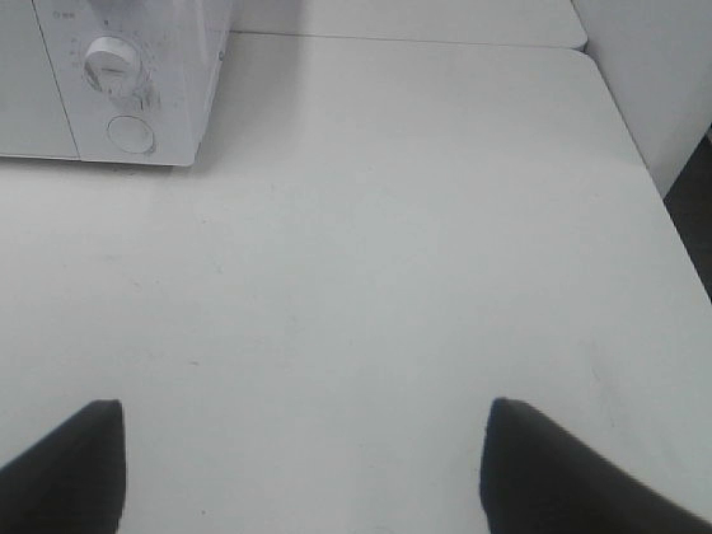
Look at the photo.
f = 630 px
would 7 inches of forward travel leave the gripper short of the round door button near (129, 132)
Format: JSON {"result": true}
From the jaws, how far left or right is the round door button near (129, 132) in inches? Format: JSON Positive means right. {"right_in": -5.0}
